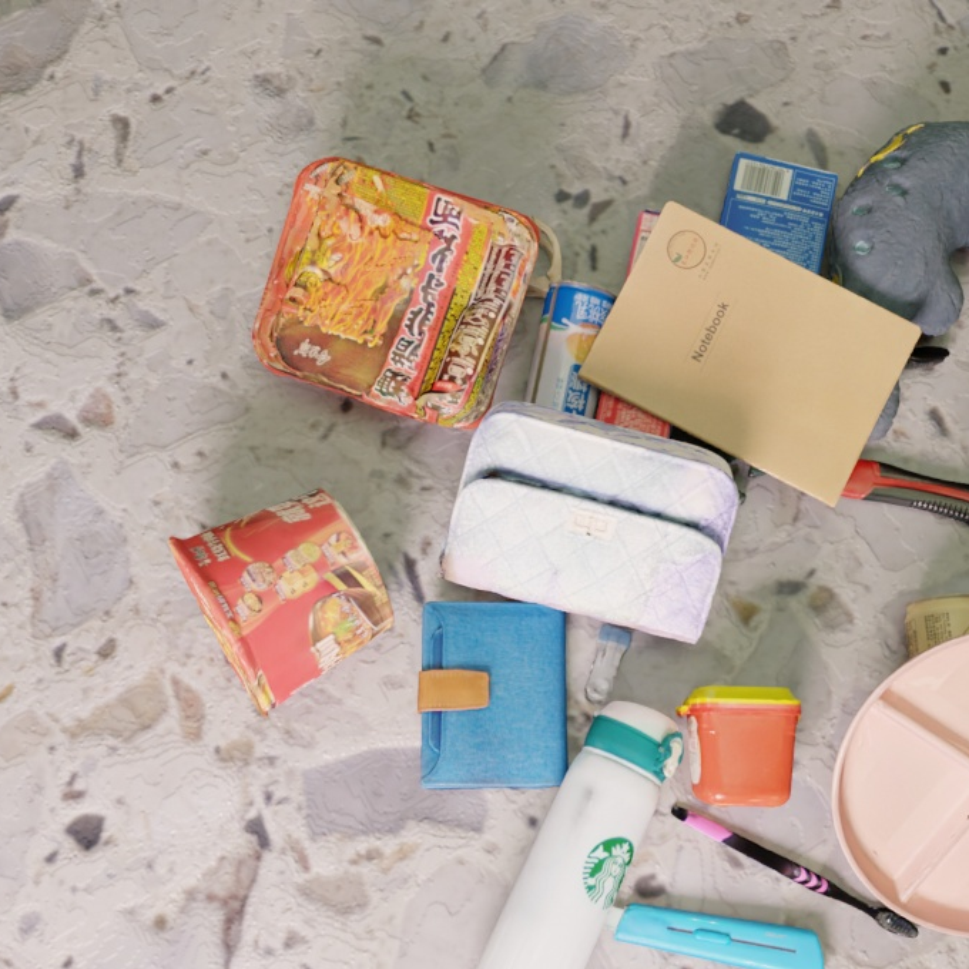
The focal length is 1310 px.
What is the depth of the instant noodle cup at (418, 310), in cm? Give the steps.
Endpoints: (273, 255), (514, 330)
Real span ≈ 18.5 cm
Span in pixels = √((514 - 273)² + (330 - 255)²) = 252 px
Depth = focal length × real span / span in pixels = 1310 × 18.5 / 252 = 96.2 cm
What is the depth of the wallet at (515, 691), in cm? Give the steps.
Endpoints: (493, 602), (493, 788)
Real span ≈ 13.1 cm
Span in pixels = 788 - 602 = 186 px
Depth = focal length × real span / span in pixels = 1310 × 13.1 / 186 = 92.3 cm
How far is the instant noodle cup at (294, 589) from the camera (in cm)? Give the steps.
Endpoints: (172, 537), (269, 712)
Real span ≈ 13.6 cm
Span in pixels = √((269 - 172)² + (712 - 537)²) = 200 px
Depth = focal length × real span / span in pixels = 1310 × 13.6 / 200 = 89.1 cm
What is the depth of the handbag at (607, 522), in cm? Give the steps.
Endpoints: (456, 491), (724, 558)
Real span ≈ 19.1 cm
Span in pixels = √((724 - 456)² + (558 - 491)²) = 276 px
Depth = focal length × real span / span in pixels = 1310 × 19.1 / 276 = 90.7 cm
